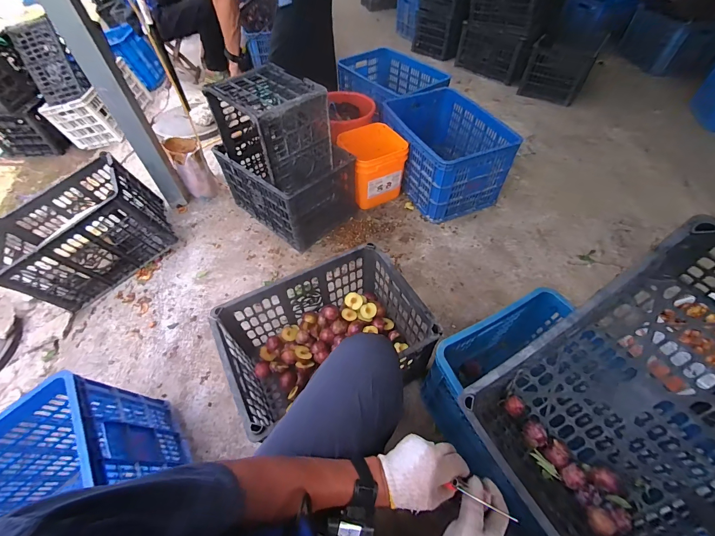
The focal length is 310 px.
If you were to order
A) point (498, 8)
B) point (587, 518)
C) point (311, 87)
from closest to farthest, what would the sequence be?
1. point (587, 518)
2. point (311, 87)
3. point (498, 8)

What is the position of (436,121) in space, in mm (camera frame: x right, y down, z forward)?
(366, -682, 1460)

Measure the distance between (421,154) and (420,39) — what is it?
64.35 inches

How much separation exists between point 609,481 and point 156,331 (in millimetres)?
1288

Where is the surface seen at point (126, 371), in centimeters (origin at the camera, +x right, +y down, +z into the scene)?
(-74.3, 33.3, 100.9)

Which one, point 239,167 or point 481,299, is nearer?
point 481,299

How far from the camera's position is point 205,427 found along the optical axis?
894mm

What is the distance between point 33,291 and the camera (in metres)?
1.11

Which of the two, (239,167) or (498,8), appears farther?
(498,8)

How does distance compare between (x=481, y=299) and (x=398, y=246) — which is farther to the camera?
(x=398, y=246)

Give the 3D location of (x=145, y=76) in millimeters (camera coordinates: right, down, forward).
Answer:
(-1413, -1273, 2092)

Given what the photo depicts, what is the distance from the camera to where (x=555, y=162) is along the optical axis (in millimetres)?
2009

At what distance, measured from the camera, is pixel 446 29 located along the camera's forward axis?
7.493 ft

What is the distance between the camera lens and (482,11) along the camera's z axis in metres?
2.13

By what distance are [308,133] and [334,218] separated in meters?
0.38

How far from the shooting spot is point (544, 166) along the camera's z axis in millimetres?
2030

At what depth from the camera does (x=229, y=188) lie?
1.39 m

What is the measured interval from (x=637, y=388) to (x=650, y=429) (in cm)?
8.3

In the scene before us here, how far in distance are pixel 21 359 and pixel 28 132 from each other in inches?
61.23

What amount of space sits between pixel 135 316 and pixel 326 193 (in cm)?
89.8

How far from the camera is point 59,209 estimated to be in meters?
1.26

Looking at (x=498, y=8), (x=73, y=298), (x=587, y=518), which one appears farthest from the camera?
(x=498, y=8)

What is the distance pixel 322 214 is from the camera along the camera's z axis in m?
1.49
